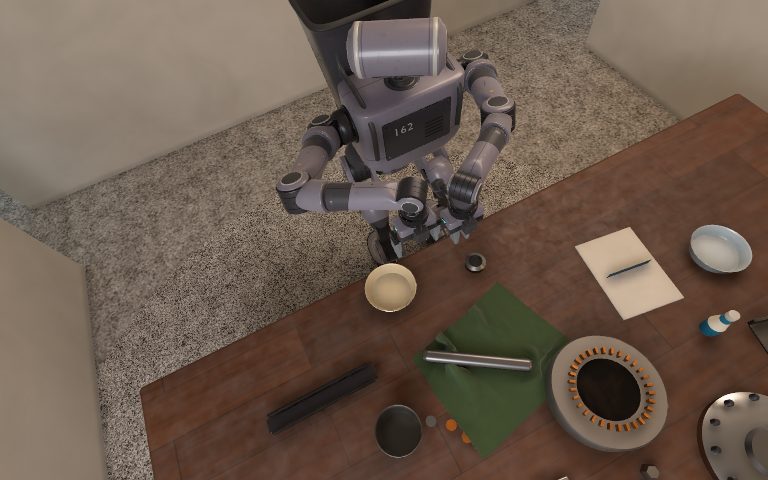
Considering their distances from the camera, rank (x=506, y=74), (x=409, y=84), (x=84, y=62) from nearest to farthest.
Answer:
(x=409, y=84)
(x=84, y=62)
(x=506, y=74)

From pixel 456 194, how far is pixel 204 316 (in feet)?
5.39

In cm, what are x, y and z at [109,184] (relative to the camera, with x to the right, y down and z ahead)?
(-171.5, -34.7, 255.2)

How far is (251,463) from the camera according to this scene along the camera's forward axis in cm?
100.9

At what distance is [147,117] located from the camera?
94.16 inches

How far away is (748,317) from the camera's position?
105.6cm

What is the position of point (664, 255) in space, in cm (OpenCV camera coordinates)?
(79.8, 4.4, 116.3)

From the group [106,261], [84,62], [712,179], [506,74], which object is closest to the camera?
[712,179]

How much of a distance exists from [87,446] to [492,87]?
2.06m

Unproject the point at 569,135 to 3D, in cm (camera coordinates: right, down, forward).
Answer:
(107.4, -60.5, 236.6)

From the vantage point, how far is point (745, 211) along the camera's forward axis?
3.949 feet

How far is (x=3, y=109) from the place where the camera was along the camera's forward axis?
2033 mm

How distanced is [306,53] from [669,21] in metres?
2.02

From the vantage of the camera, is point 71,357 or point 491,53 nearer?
point 71,357

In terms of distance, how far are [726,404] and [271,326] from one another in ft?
3.74

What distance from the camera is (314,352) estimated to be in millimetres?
1129

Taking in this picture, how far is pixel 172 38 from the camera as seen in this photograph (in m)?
2.13

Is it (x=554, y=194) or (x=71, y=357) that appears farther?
(x=71, y=357)

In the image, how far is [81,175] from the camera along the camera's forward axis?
2.48 m

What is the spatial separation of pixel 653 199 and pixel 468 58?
2.335ft

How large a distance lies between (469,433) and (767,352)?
763 millimetres

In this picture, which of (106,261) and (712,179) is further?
(106,261)

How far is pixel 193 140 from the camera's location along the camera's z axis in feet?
8.68
